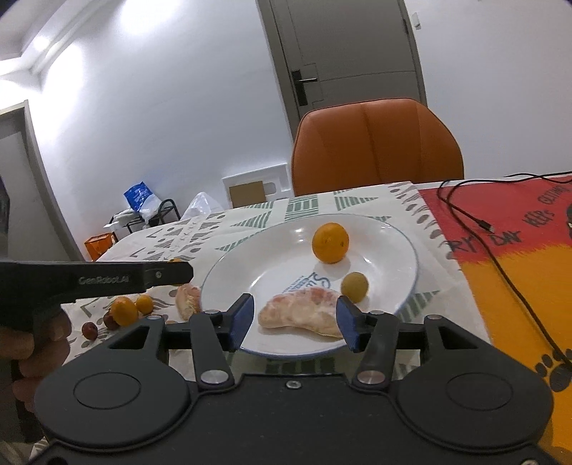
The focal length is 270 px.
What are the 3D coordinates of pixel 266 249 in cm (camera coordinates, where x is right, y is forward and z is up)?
(-3.3, 31.9, -1.6)

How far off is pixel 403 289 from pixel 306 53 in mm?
1615

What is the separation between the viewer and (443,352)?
6.1cm

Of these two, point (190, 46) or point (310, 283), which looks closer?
point (310, 283)

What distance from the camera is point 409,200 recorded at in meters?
0.373

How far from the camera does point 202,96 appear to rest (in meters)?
1.524

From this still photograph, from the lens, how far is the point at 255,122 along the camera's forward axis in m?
1.586

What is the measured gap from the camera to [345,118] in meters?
0.683

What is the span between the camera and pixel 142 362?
0.183 feet

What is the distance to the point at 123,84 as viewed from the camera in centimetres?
148.1

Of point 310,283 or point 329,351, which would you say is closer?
point 329,351

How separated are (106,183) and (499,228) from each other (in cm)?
256.2

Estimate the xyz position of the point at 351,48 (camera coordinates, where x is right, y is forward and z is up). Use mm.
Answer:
(344, 1286, 1125)

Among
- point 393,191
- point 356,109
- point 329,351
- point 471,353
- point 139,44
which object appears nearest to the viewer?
point 471,353

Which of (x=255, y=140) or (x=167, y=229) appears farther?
(x=255, y=140)

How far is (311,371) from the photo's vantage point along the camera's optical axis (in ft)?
0.611

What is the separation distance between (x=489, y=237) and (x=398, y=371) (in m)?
0.227

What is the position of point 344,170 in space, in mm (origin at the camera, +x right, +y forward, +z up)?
(135, 690, 176)

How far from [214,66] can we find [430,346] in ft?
6.046

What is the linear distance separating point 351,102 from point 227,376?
167.3 centimetres

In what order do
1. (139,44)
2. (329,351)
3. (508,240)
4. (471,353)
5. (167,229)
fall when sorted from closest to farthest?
(471,353) → (329,351) → (508,240) → (167,229) → (139,44)

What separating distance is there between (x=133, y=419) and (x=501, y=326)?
9.68 inches

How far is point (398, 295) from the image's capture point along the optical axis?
191 mm
